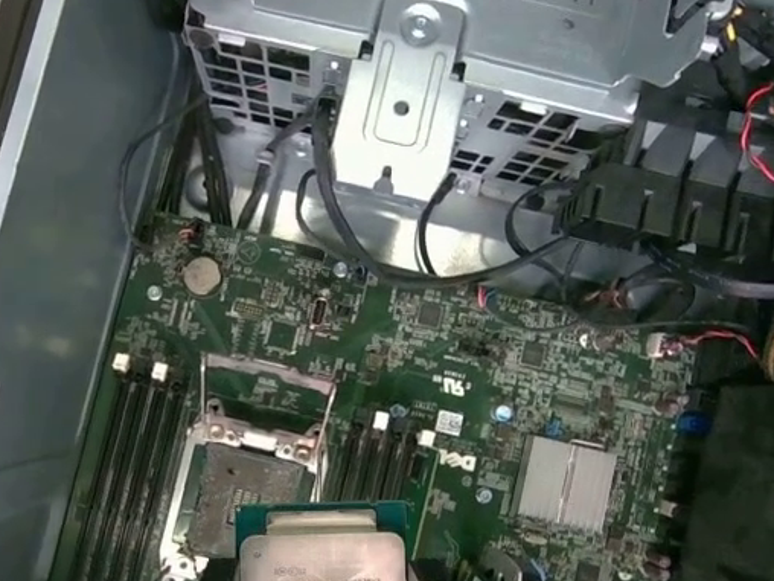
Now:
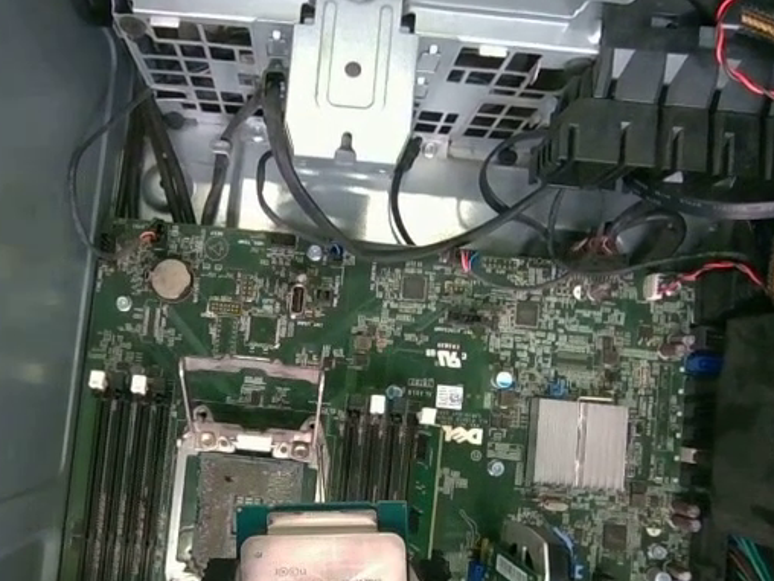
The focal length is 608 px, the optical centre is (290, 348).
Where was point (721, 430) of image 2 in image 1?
[701, 489]
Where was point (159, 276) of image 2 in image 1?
[191, 272]
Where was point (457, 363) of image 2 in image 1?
[461, 392]
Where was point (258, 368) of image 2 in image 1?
[274, 372]
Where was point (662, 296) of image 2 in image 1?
[663, 355]
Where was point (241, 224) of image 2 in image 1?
[274, 233]
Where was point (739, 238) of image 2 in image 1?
[743, 311]
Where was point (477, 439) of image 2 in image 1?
[470, 466]
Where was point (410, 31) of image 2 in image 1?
[459, 79]
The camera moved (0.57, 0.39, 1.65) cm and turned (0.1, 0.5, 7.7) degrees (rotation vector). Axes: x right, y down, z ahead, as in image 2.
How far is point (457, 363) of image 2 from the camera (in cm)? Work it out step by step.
In image 1: (461, 392)
Lens distortion: small
Without the rotation = (461, 392) rotated by (-0.1, -0.5, -7.7) degrees = (460, 370)
Parallax in y = 370 - 363 = 7 px, too small to triangulate
Estimated depth ≈ 30.4 cm
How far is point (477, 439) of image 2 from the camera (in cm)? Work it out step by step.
In image 1: (470, 466)
Lens distortion: small
Without the rotation = (470, 466) rotated by (-0.1, -0.5, -7.7) degrees = (479, 442)
Parallax in y = 442 - 439 = 3 px, too small to triangulate
Estimated depth ≈ 30.1 cm
